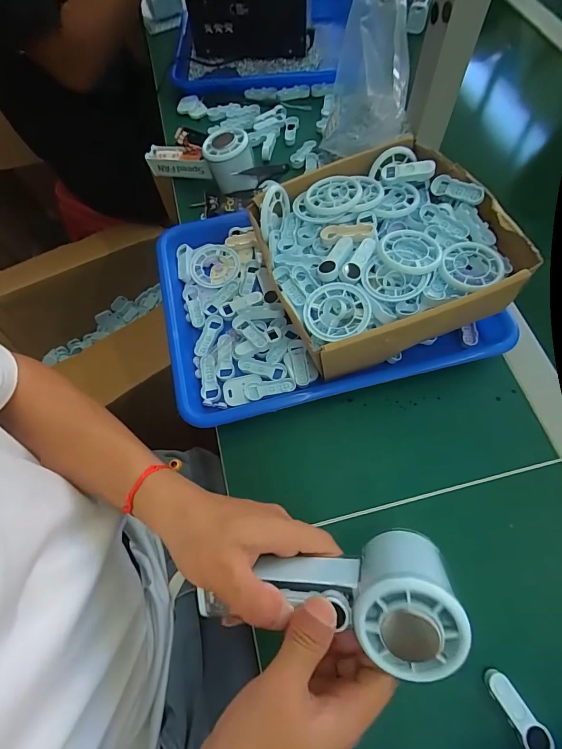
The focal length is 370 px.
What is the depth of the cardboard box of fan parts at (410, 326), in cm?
36.8
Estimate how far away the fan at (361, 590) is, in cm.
22.9
